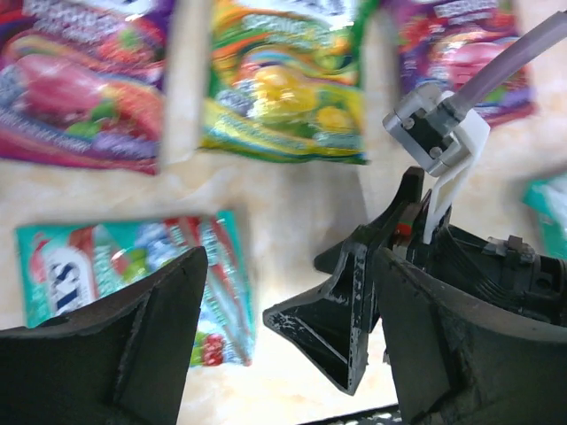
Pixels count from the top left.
[INFO] the teal packet seen at [73, 265]/the magenta packet seen at [447, 37] closer to jaws: the teal packet
